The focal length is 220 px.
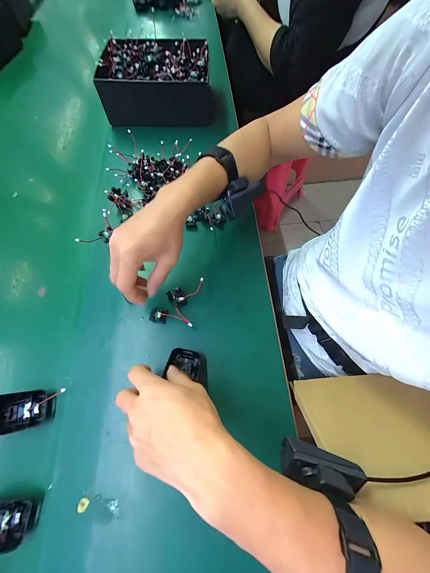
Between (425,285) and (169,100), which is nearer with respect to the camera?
(425,285)

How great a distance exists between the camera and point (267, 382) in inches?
12.44

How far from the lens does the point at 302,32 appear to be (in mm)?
534

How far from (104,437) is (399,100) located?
0.48 meters

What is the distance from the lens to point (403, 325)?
26.8 centimetres

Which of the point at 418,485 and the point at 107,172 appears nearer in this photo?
the point at 418,485

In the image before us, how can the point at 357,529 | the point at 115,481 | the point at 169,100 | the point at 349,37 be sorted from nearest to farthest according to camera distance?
1. the point at 357,529
2. the point at 115,481
3. the point at 169,100
4. the point at 349,37

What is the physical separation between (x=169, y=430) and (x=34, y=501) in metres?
0.23

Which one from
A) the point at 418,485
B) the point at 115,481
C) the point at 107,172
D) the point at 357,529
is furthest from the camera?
the point at 107,172

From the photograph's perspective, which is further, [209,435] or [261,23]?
[261,23]

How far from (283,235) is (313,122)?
99.1cm

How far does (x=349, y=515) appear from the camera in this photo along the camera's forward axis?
165 mm

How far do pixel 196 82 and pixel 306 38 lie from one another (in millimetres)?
301

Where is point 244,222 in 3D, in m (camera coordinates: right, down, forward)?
(0.054, -0.119, 0.415)

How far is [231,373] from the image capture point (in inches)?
12.75

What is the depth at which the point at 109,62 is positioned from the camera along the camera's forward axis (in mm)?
522

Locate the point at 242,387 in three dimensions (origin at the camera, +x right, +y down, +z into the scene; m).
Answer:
(0.039, 0.142, 0.314)

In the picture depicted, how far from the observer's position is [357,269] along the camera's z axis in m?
0.31

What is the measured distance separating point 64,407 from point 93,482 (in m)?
0.10

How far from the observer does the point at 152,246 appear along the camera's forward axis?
254 mm

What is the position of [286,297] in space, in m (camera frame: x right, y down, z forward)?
(0.144, 0.023, 0.450)

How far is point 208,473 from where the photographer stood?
6.43 inches

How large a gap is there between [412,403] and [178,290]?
36.6cm
